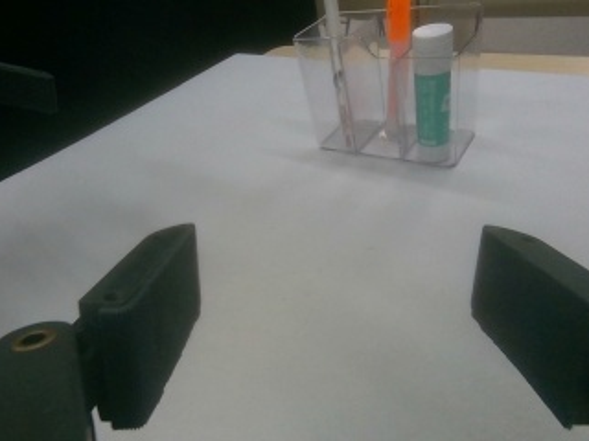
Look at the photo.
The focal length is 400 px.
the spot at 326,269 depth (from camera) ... 25.7 cm
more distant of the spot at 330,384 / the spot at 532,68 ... the spot at 532,68
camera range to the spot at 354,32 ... 32.8 cm
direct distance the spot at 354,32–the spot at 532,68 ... 24.9 cm
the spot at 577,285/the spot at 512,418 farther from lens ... the spot at 512,418
